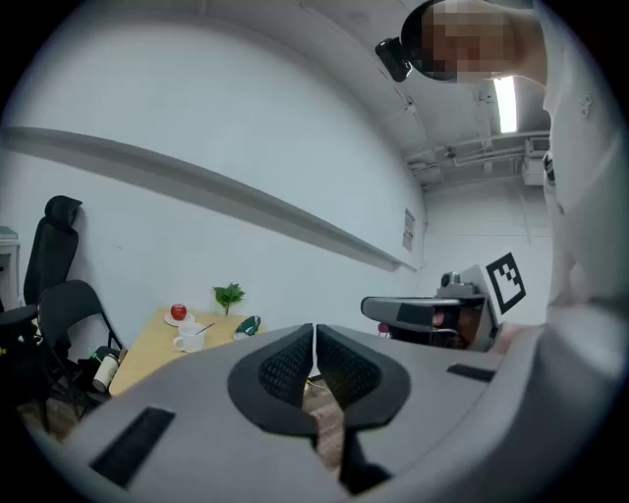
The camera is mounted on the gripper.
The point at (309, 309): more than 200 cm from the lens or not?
No
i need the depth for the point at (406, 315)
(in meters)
That's 0.130 m.
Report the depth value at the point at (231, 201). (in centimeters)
Looks like 79.7 cm.
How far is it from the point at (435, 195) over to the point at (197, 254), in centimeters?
~394.9 cm
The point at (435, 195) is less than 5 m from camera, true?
Yes
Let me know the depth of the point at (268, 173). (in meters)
0.771 m from the camera.
